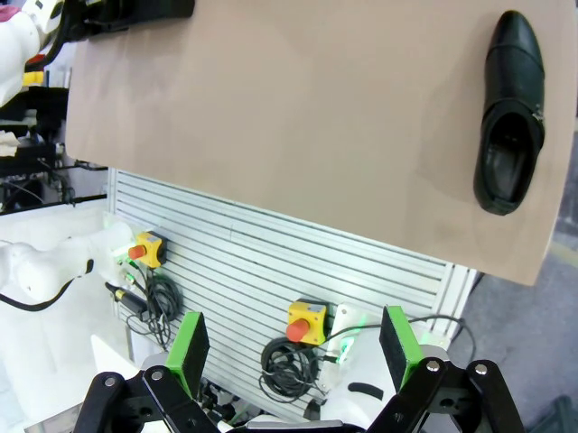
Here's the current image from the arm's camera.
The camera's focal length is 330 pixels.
point-to-point distance point [543, 206]–the lone shoe at [510, 108]:
7 inches
distance from camera to point [518, 399]:
44 inches
straight-line distance point [13, 148] to point [128, 57]:
53 inches
camera depth of point [128, 57]:
25 inches
the lone shoe at [510, 108] depth estimate:
11 inches
range to point [543, 206]:
14 inches
point [206, 314] observed depth:
34 inches
depth at point [236, 311]:
32 inches
